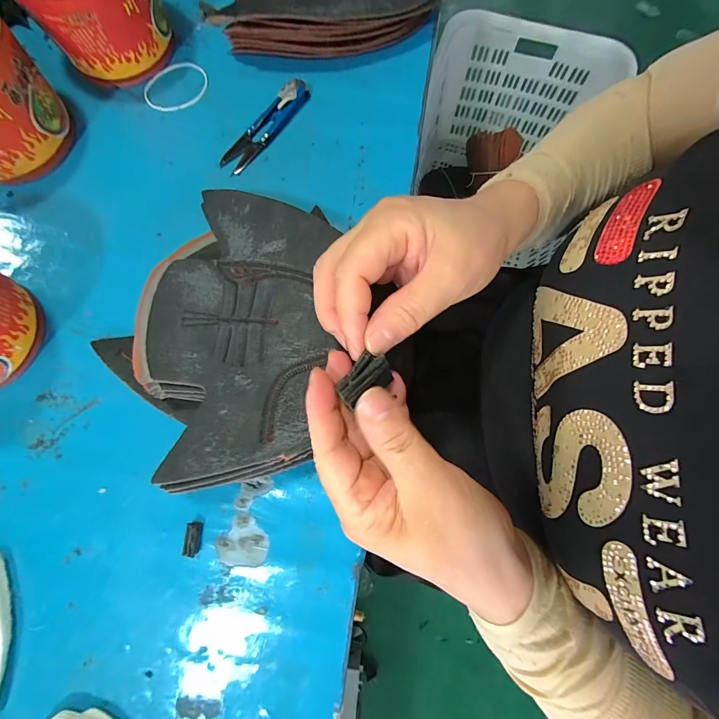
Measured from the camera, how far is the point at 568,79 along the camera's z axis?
953mm

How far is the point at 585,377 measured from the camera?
17.9cm

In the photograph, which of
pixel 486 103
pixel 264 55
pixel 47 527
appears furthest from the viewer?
pixel 486 103

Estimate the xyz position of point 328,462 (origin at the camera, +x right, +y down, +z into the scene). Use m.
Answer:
(-0.015, 0.050, 0.171)

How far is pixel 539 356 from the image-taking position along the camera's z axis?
211 millimetres

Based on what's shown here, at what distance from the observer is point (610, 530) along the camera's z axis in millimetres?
161

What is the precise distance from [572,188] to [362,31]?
0.798ft

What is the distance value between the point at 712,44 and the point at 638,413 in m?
0.257

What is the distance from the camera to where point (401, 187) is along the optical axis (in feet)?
1.005

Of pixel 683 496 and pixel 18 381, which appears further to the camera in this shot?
pixel 18 381

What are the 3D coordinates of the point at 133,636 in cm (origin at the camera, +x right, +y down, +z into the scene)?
(-15.4, 18.8, 24.1)

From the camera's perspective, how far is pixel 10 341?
25.3 cm

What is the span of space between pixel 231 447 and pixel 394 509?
0.111 meters

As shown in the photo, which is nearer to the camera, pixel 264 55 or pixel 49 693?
pixel 49 693

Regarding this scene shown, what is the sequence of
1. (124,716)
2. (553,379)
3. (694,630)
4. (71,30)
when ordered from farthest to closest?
(71,30), (124,716), (553,379), (694,630)

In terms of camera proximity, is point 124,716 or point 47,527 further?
point 47,527

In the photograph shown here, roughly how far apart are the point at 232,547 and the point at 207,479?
0.067 metres

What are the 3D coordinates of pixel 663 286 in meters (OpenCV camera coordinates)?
(0.134, -0.032, 0.157)

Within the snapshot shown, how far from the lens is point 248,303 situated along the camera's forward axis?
0.245 meters

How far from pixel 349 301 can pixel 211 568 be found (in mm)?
212

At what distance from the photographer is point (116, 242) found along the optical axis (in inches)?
11.80

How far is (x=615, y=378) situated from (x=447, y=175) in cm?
120.8

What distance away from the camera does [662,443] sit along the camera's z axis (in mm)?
151
